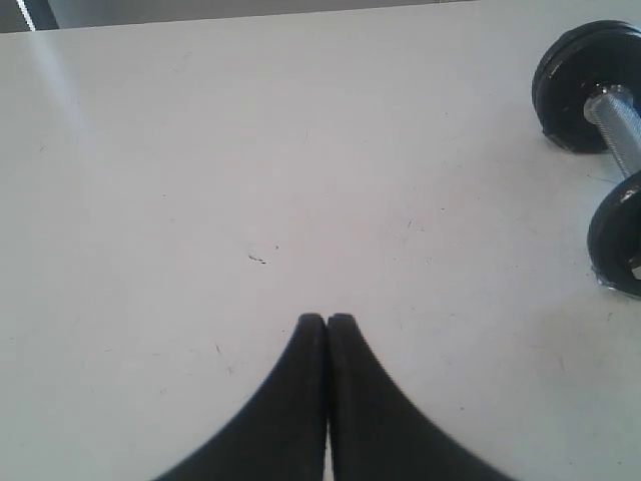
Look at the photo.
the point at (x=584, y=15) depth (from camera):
61.4cm
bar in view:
Yes
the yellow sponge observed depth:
Not in this picture
